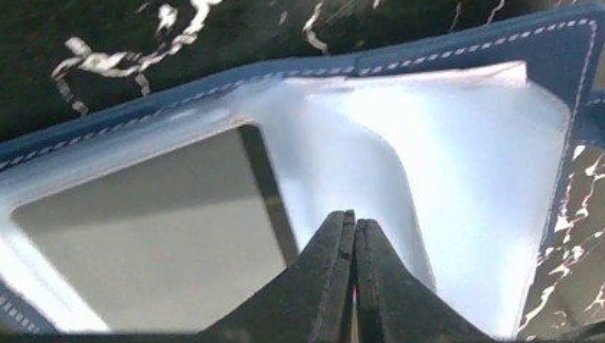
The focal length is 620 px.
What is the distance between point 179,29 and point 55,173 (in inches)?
1.62

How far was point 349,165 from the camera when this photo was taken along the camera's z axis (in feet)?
0.472

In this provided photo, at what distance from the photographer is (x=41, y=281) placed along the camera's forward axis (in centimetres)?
16.1

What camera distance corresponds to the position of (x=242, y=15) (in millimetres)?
127

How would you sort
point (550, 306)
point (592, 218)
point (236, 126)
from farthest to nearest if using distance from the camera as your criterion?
point (550, 306), point (592, 218), point (236, 126)

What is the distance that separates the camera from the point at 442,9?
140 millimetres

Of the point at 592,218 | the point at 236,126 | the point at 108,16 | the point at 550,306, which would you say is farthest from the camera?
the point at 550,306

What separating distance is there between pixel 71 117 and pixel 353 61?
0.060 meters

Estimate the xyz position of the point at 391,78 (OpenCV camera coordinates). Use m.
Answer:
(0.019, -0.020, 0.133)

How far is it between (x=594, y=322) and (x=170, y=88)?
0.296 m

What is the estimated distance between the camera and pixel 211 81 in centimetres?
13.3

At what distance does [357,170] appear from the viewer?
0.145 metres

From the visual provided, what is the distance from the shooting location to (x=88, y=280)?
16.6 centimetres

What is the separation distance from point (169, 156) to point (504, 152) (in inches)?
3.10

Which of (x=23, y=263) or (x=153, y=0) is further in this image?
(x=23, y=263)

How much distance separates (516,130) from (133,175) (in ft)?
0.292

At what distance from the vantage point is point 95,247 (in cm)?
15.8

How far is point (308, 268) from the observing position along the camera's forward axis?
0.108m

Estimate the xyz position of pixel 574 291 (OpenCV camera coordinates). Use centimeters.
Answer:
(13.2, 5.9, 29.3)

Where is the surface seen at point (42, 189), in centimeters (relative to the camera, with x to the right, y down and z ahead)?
(-5.5, 0.4, 13.8)

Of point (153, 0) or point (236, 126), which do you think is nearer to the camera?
point (153, 0)

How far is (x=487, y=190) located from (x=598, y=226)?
124mm

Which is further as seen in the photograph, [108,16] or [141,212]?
[141,212]
